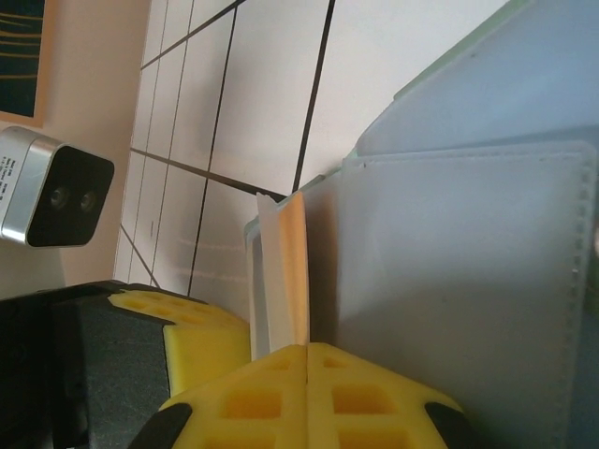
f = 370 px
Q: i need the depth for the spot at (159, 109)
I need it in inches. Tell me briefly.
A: Around 13.9 inches.
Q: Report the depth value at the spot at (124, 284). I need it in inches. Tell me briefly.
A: 6.9 inches from the camera.
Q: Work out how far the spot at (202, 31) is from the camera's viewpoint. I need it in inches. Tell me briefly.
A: 10.3 inches or so.
